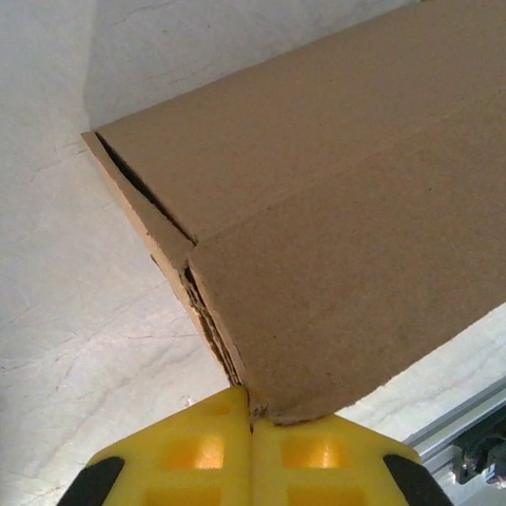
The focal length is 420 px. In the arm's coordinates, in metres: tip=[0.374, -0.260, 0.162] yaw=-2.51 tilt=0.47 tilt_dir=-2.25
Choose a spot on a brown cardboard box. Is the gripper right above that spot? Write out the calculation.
Brown cardboard box: pixel (342, 200)
Where the gripper would land: (126, 242)
Error right in the image ≈ 0.033 m
Error up in the image ≈ 0.043 m
Image right, in the arm's axes = (cos(yaw), sin(yaw)) = (cos(-2.51), sin(-2.51)) = (-0.807, -0.590)
Image up, in the arm's axes = (-sin(yaw), cos(yaw)) = (0.590, -0.807)
Move = error right × image right + error up × image up = 0.033 × (-0.807, -0.590) + 0.043 × (0.590, -0.807) = (-0.001, -0.054) m
Target = tip + move = (0.374, -0.260) + (-0.001, -0.054) = (0.373, -0.314) m
Length of the move = √((-0.001)² + (-0.054)²) = 0.054 m
Lined up (within 0.02 m)? 0.054 ≥ 0.02, so no
